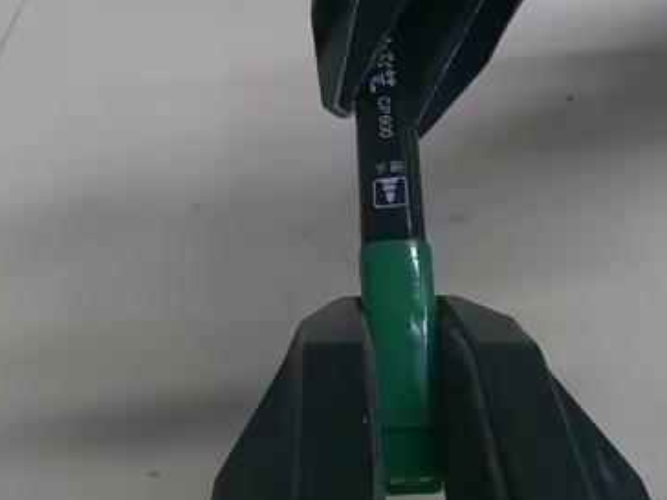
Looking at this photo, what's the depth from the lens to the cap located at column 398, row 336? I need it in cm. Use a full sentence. The camera sees the cap located at column 398, row 336 at a depth of 9cm.
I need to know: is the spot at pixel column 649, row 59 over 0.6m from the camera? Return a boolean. false
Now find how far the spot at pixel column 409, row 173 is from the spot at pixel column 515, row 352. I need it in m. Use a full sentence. A straight line from the spot at pixel column 515, row 352 to the spot at pixel column 409, row 173 would be 0.04m long.
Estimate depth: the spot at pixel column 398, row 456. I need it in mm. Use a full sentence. The estimated depth of the spot at pixel column 398, row 456 from the camera is 88mm.
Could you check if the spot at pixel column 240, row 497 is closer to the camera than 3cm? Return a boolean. false
